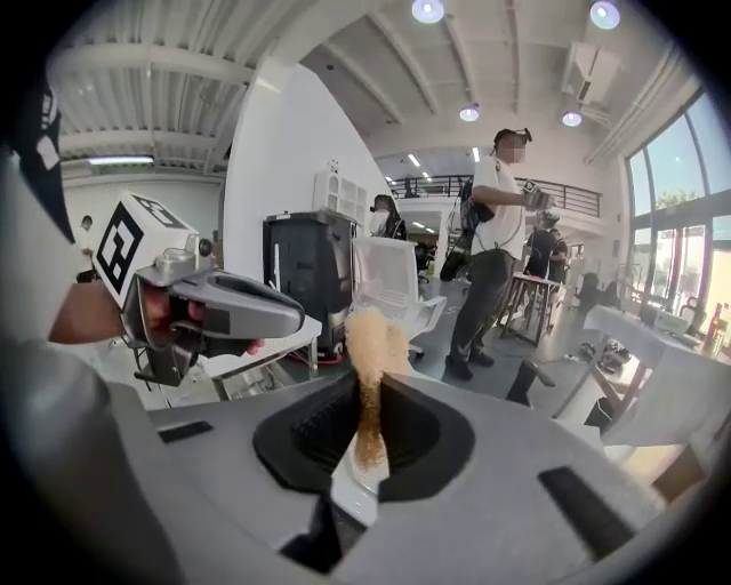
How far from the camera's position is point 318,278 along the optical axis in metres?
1.052

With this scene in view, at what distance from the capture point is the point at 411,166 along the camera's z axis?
5.504 m

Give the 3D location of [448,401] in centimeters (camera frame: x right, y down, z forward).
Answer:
(3.3, 4.9, 6.0)

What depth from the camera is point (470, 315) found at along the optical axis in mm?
1093

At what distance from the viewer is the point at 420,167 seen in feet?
17.753

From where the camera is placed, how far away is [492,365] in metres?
1.292

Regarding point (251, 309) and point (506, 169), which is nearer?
point (251, 309)

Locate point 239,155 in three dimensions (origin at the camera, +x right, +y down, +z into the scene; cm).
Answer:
(-91.7, -90.6, 85.2)

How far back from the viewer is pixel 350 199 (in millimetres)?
2682

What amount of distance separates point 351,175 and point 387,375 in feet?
10.613

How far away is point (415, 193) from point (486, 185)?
581.7 centimetres

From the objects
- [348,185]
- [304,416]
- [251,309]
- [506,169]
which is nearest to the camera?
[304,416]

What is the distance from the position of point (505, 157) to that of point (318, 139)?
2.375 meters

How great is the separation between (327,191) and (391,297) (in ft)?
6.618

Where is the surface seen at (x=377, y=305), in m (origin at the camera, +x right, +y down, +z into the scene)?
(0.050, 0.136, 1.103)

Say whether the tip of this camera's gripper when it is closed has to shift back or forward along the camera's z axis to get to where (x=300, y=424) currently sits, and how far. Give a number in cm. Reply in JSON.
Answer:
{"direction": "back", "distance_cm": 5.6}

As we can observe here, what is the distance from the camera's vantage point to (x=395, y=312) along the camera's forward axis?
996mm

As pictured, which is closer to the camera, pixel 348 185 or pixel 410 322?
pixel 410 322

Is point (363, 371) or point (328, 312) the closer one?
point (363, 371)

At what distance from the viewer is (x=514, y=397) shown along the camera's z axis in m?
0.282

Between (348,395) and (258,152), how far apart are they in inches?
68.23

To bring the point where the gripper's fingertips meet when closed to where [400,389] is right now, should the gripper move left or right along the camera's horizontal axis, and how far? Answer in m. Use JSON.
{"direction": "right", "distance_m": 0.023}

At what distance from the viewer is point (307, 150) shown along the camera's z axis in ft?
6.117

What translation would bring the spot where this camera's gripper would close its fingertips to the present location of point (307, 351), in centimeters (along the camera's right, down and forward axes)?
(-29.2, 26.8, 66.0)

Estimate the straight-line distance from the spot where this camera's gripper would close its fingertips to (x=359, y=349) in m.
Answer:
0.013

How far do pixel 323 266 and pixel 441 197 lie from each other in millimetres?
5610

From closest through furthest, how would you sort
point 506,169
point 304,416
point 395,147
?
point 304,416 → point 506,169 → point 395,147
